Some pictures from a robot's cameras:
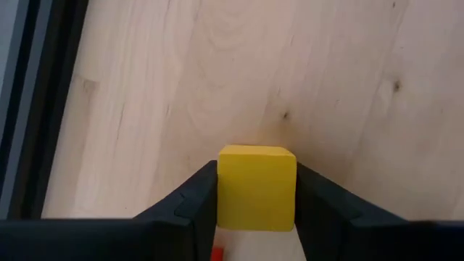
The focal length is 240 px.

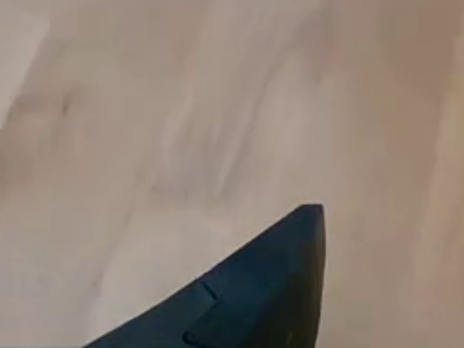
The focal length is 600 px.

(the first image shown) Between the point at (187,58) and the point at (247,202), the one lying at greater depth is the point at (187,58).
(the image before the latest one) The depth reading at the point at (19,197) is 129 mm.
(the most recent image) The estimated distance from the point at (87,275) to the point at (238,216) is 48 mm.
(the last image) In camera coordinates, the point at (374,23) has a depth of 223 mm.
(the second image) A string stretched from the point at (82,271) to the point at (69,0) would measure 95 mm.
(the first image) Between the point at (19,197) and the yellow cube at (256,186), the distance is 135 mm.
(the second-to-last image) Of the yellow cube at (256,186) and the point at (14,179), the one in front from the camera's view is the yellow cube at (256,186).
